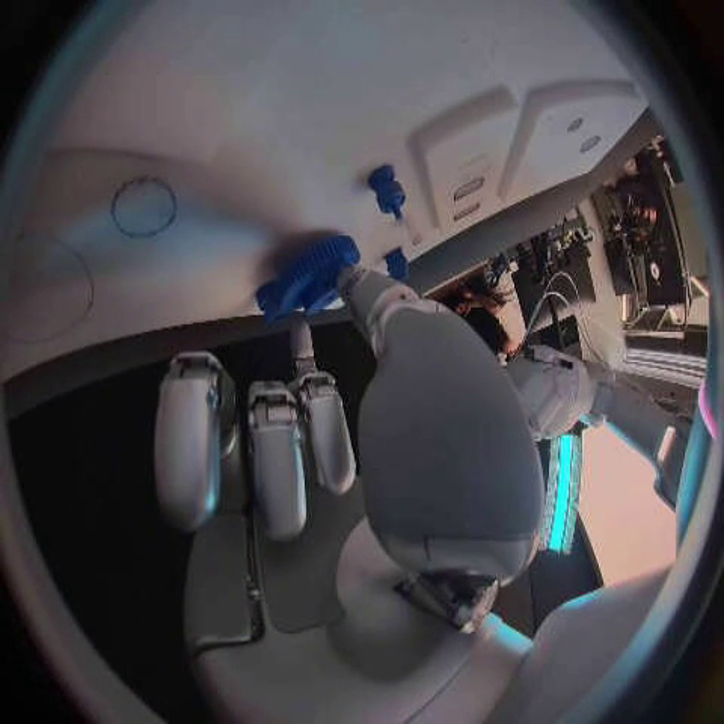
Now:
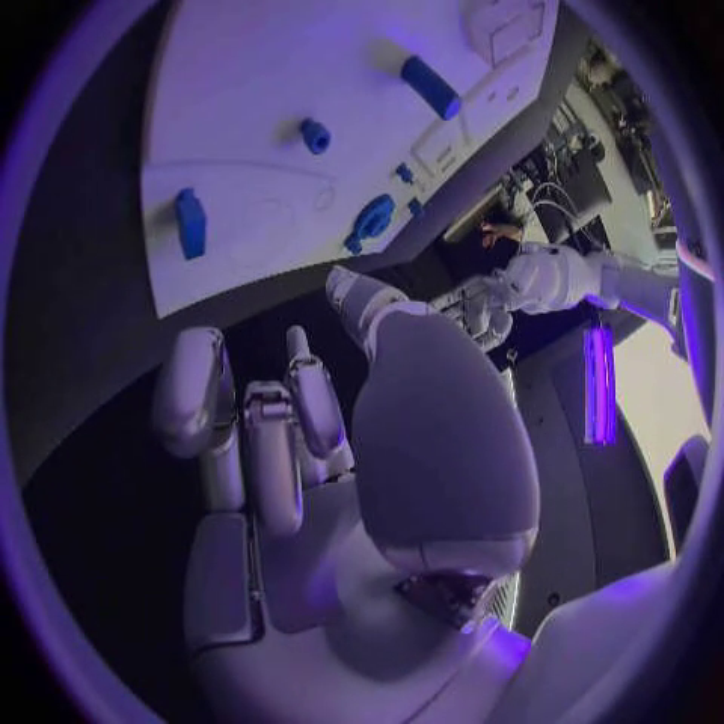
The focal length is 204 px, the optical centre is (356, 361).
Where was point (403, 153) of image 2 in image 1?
[395, 140]
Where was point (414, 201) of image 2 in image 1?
[396, 253]
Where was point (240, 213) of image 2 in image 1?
out of view
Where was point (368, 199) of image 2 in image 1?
[301, 228]
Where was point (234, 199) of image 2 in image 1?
out of view
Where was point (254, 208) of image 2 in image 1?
out of view
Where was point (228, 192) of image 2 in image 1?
out of view
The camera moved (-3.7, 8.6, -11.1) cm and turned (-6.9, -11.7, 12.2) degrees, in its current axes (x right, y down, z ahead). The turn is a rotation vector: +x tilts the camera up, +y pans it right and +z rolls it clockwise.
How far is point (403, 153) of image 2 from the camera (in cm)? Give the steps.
In image 1: (395, 140)
Lens distortion: too large to triangulate
Depth ≈ 16.4 cm
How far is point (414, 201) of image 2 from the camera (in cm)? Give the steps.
In image 1: (396, 253)
Lens distortion: too large to triangulate
Depth ≈ 27.3 cm
